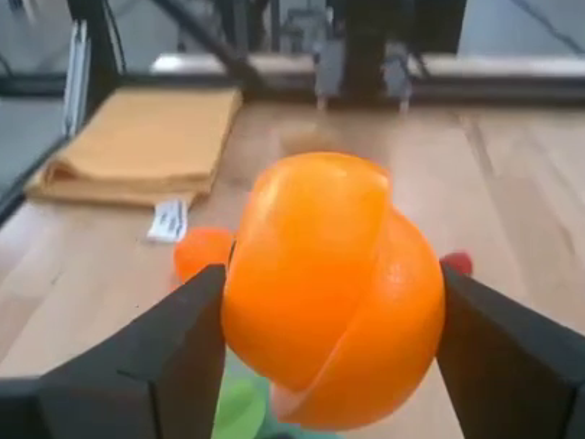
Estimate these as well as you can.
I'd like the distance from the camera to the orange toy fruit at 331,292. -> 84 mm from the camera.
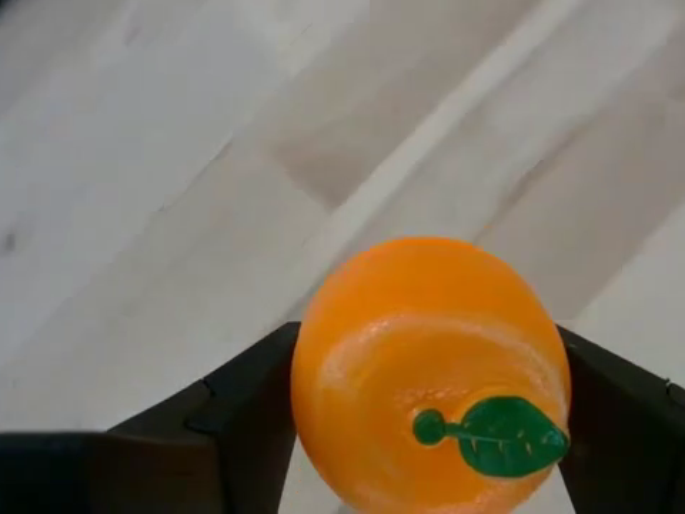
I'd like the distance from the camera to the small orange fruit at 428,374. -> 71 mm from the camera.
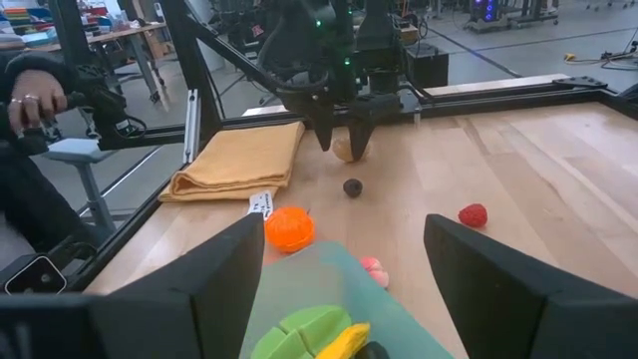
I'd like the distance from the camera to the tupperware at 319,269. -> 305 mm from the camera.
